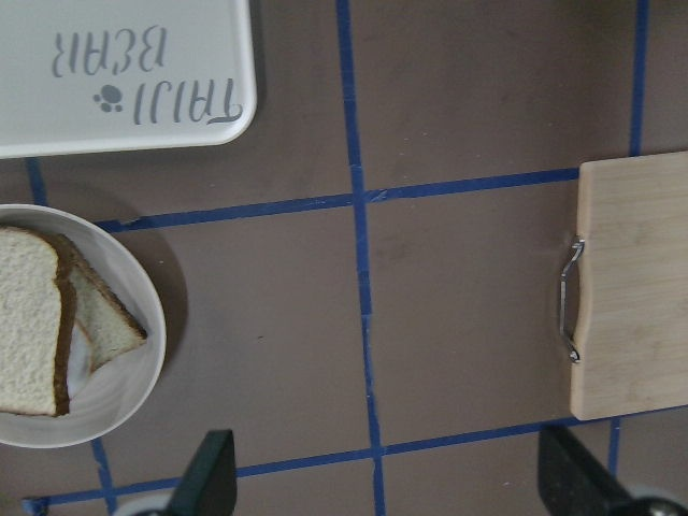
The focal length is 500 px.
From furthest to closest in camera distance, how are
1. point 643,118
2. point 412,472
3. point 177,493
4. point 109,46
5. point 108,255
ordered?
point 412,472 → point 643,118 → point 108,255 → point 109,46 → point 177,493

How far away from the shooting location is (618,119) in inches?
16.19

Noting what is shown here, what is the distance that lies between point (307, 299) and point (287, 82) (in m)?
0.174

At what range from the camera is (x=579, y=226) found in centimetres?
42.5

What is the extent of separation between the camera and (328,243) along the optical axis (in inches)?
16.24

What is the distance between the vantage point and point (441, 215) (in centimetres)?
41.6

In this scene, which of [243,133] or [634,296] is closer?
[243,133]

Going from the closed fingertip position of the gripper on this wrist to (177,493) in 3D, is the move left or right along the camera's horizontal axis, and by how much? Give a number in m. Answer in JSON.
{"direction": "left", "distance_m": 0.050}

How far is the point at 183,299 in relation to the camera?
1.353 ft

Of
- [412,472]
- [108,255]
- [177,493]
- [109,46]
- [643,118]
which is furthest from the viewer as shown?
[412,472]

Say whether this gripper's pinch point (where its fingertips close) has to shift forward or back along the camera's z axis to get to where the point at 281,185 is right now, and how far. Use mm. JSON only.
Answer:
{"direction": "forward", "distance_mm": 237}

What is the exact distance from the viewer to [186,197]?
39.2 centimetres

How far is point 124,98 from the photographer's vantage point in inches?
14.47

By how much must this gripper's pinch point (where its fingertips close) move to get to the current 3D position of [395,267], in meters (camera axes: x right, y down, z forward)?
(0.030, -0.050, 0.263)

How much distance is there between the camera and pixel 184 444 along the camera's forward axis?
17.49 inches

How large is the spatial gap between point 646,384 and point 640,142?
8.68 inches

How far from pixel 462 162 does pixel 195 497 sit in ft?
1.143

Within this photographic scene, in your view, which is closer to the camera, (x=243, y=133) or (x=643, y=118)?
(x=243, y=133)

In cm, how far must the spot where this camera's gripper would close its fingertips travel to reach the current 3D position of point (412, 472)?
35.1

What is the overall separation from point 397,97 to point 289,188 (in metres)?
0.110

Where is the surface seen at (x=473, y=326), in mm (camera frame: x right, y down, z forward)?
(113, 60, 444)

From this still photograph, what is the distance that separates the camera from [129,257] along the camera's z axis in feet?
1.219

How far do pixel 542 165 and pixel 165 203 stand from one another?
0.307 meters

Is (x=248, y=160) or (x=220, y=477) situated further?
(x=248, y=160)

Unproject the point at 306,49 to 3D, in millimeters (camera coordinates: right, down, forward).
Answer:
(-29, -156, 374)

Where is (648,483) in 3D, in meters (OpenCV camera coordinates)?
(0.309, 0.230, 0.507)

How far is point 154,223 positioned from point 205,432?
191 millimetres
